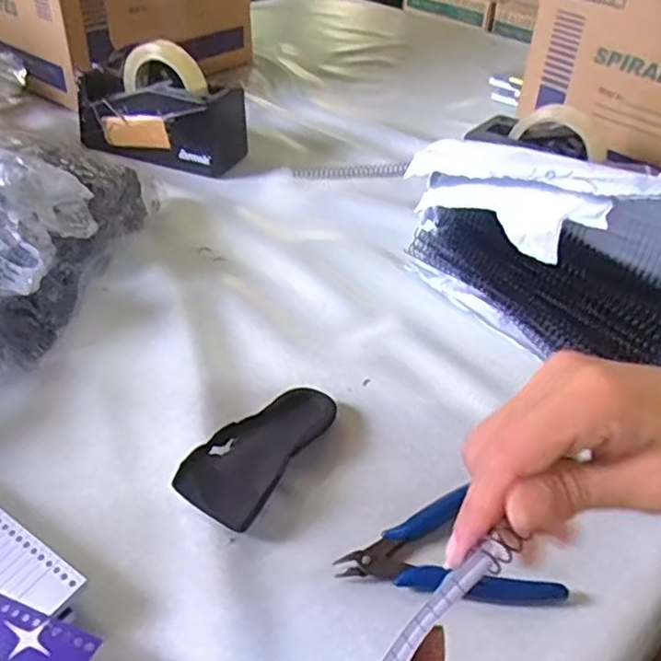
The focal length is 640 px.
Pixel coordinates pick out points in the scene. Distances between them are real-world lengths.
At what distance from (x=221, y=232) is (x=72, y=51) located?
36.7 centimetres

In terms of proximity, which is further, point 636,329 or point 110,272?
point 110,272

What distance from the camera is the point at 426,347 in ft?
1.682

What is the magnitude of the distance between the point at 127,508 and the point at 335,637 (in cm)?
15.0

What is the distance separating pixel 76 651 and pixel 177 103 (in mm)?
565

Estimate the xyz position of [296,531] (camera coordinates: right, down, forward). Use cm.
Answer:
(-2.0, 12.1, 38.2)

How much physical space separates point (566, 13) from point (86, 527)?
630 millimetres

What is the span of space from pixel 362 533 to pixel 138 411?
0.184 meters

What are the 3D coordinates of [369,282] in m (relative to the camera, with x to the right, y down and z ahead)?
(0.036, -0.044, 0.584)

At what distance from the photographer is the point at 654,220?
1.724 ft

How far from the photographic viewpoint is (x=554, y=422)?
0.701 ft

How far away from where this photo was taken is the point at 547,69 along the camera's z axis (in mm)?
678

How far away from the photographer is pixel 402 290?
1.868ft

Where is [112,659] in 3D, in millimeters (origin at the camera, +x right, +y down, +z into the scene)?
(-111, 168, 324)

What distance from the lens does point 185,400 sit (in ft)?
1.505

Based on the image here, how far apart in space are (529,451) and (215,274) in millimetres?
417

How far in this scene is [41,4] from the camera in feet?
2.564

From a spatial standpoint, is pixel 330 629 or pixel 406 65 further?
pixel 406 65

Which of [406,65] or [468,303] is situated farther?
[406,65]

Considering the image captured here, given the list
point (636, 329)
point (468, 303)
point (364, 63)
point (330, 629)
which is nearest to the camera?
point (330, 629)

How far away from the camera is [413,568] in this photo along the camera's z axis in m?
0.358

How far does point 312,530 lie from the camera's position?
38.3 centimetres

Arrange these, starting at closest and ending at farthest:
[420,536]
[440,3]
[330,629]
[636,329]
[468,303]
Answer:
[330,629] < [420,536] < [636,329] < [468,303] < [440,3]
